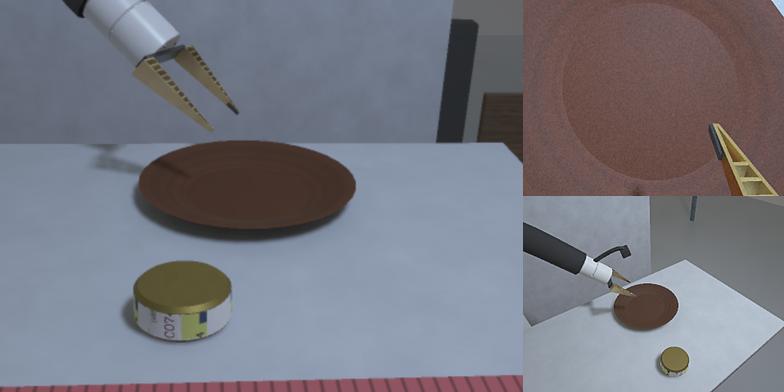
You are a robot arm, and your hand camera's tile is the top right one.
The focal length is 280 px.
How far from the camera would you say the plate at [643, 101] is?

22.0 centimetres

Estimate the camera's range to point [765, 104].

23.7 centimetres

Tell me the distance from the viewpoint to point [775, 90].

23.8 centimetres

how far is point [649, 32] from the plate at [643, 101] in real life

5.9 centimetres

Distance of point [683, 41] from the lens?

23.7 centimetres

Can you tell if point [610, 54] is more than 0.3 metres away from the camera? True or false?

False

